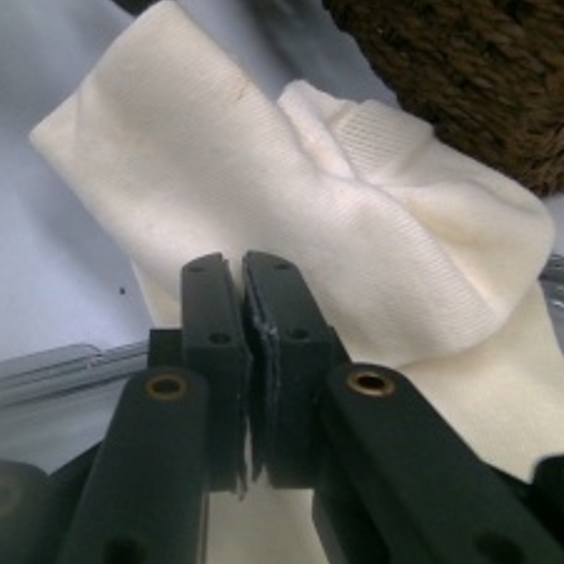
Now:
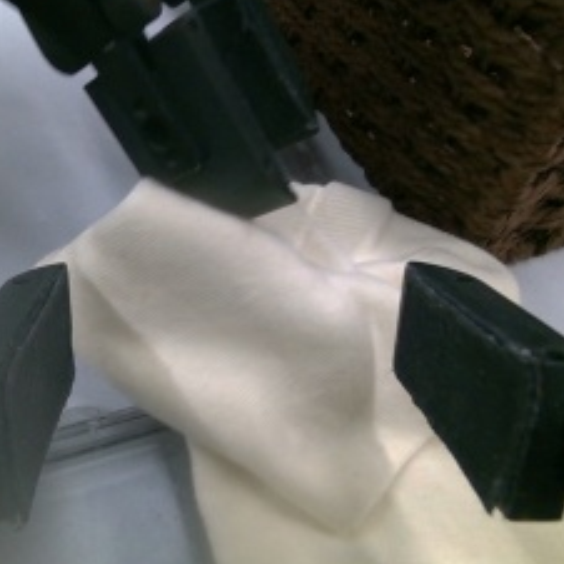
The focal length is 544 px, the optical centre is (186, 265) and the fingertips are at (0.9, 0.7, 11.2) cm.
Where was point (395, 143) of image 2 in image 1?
[429, 58]
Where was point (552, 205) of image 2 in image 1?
out of view
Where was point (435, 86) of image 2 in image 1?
out of view
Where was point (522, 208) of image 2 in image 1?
out of view
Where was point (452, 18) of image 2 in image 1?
out of view
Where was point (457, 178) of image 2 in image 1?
[497, 91]
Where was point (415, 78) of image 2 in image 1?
out of view
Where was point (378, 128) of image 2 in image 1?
[410, 43]
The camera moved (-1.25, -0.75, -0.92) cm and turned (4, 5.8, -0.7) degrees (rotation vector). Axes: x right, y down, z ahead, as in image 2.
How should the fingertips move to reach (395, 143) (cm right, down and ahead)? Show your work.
In image 1: (429, 58)
Lens distortion: small
With the camera's turn undone = (429, 58) rotated by (-4, -5.8, 0.7) degrees = (363, 110)
Disparity in y = 110 - 143 = -33 px
Pixels from centre = 110 - 265 = -155 px
Depth = (focal length * move down - pixels from centre * move ahead) / disparity = (544 * (-0.75) - (-155) * (-0.92)) / (-33) = (-408 - 142.6) / (-33) = -550.6 / (-33) = 16.7 cm
Right of the camera = (x - centre x) * depth / focal length = (395 - 186) * 16.7 / 544 = 6.4 cm
Down from the camera = (y - centre y) * depth / focal length = (143 - 265) * 16.7 / 544 = -3.7 cm
From the fingertips = (right, down, depth) - fingertips = (6.4, -3.7, 16.7) - (0.9, 0.7, 11.2) = (5.5, -4.4, 5.5) cm
Between the fingers? no
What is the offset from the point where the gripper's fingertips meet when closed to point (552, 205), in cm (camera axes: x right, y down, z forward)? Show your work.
In image 1: out of view, so can't triangulate
Estimated depth: about 14.6 cm
Right of the camera = (x - centre x) * depth / focal length = (552 - 186) * 14.6 / 544 = 9.8 cm
Down from the camera = (y - centre y) * depth / focal length = (205 - 265) * 14.6 / 544 = -1.6 cm
From the fingertips = (right, down, depth) - fingertips = (9.8, -1.6, 14.6) - (0.9, 0.7, 11.2) = (8.9, -2.3, 3.4) cm
Between the fingers? no
